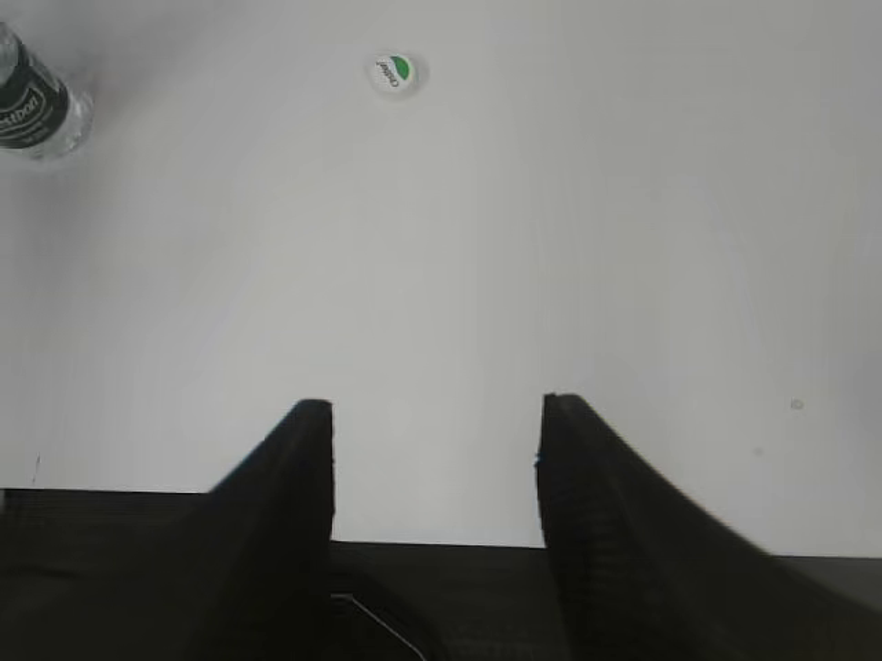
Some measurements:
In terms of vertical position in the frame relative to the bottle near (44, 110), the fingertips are further down.
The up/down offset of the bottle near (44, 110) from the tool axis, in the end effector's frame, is 0.9cm up.
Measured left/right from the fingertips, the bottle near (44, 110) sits 23.5cm to the left.
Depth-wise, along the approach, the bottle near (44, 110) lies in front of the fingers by 33.7cm.
